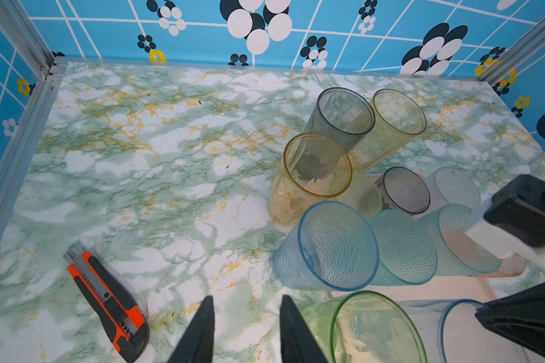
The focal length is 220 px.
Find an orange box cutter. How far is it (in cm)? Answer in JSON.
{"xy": [112, 301], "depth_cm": 27.3}
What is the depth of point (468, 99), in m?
0.593
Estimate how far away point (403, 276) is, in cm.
23.2
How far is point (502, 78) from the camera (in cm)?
64.4
